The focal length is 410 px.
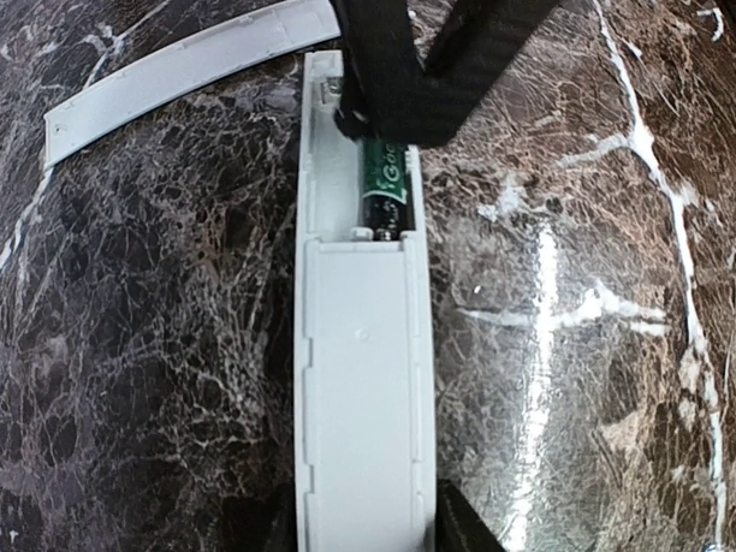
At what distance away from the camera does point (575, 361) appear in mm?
106

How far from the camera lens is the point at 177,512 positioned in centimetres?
9.2

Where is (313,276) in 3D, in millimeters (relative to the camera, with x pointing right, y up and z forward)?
(-12, 0, 88)

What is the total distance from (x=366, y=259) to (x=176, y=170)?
7.4 centimetres

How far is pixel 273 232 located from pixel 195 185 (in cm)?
3.1

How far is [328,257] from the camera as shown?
89 millimetres

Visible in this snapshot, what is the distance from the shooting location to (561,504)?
9.6 cm

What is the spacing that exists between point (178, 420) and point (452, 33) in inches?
4.44

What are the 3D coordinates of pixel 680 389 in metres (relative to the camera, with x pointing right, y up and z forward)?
(0.102, -0.036, 0.104)

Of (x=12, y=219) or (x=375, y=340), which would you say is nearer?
(x=375, y=340)

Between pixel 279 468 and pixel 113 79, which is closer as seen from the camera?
pixel 279 468

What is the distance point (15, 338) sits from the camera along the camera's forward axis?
0.336 feet

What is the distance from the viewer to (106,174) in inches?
4.65

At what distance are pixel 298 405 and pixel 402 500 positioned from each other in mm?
29

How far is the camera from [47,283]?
0.11 m

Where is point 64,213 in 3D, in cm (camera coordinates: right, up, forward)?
(-10.4, 2.2, 11.4)

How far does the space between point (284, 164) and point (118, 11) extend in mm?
132

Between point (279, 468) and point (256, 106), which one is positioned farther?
point (256, 106)

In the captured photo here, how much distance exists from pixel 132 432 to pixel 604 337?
0.14 m

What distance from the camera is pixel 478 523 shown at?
6.9cm

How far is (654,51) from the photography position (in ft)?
0.47
